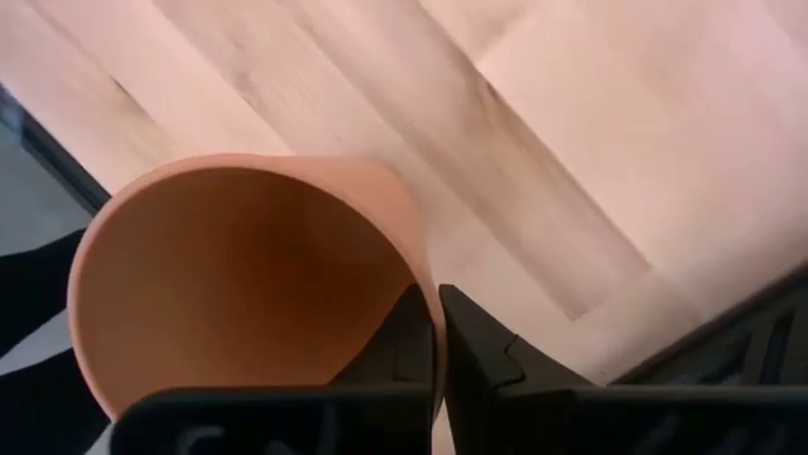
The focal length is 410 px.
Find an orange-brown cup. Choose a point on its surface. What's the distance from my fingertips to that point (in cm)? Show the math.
Where the fingertips would meet: at (441, 301), depth ≈ 10.9 cm
Orange-brown cup: at (250, 257), depth ≈ 15.4 cm
Ahead = object depth − fingertip depth = 15.4 − 10.9 = 4.5 cm
Right of the fingertips ≈ -6.7 cm
Down from the fingertips ≈ -0.9 cm
Distance = √(ahead² + right² + down²) = √(4.5² + (-6.7)² + (-0.9)²) = 8.1 cm
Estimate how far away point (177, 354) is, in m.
0.11
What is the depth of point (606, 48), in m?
0.17
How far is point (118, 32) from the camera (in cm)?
20.7
